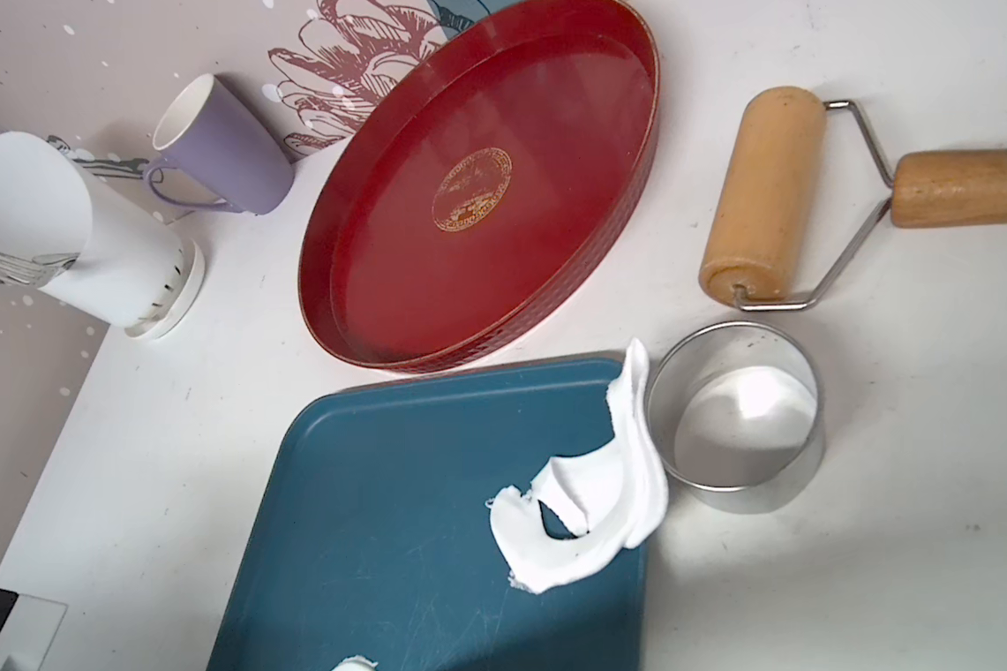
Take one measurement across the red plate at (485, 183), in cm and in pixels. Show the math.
Actual span ≈ 29.8 cm
Opposite edges: (325, 347), (645, 27)
Span in pixels = √((645 - 325)² + (347 - 27)²) = 453 px
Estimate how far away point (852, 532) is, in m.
0.228
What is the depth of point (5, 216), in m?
0.551
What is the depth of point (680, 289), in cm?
31.3
